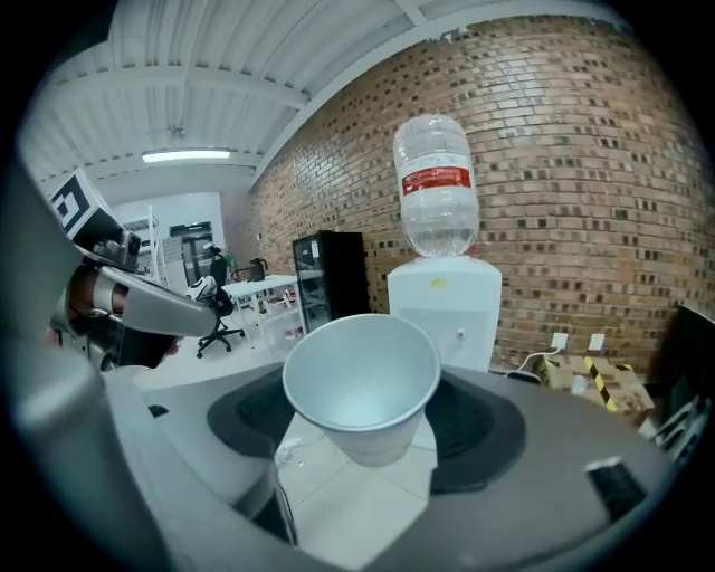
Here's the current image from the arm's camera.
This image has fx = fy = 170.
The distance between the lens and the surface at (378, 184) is 102.6 centimeters.
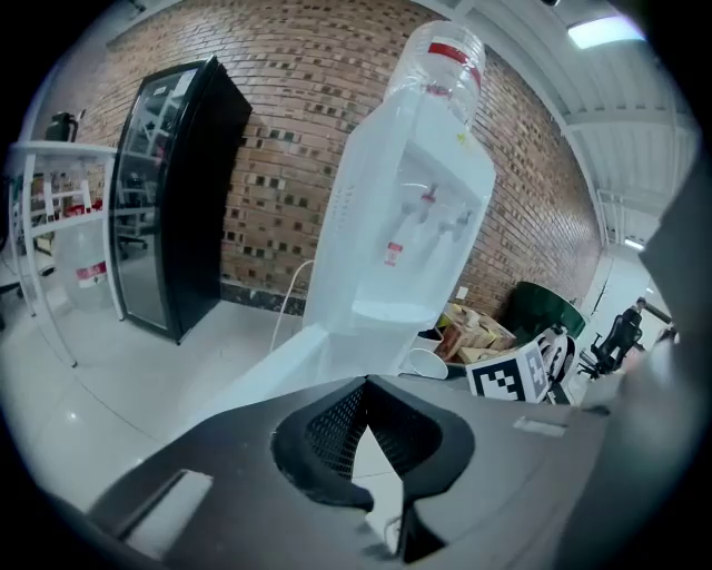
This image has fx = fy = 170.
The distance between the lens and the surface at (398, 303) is 34.6 centimeters.
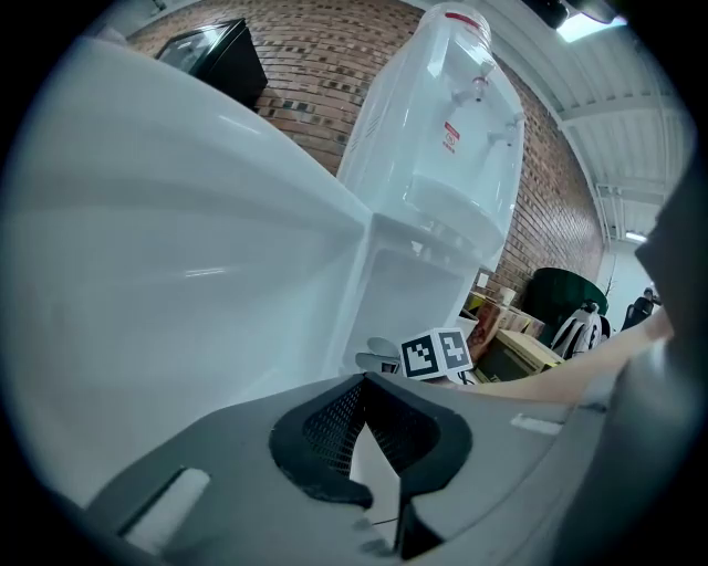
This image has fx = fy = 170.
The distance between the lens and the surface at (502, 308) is 50.5 centimeters.
